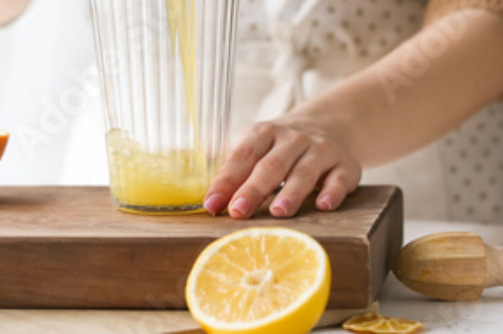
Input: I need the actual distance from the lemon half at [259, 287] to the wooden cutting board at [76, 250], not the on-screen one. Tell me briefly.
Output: Roughly 103 mm in a straight line.
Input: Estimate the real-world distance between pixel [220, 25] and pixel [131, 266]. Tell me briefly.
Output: Just about 144 mm.
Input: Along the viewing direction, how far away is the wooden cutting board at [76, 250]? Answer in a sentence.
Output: Its depth is about 895 mm.
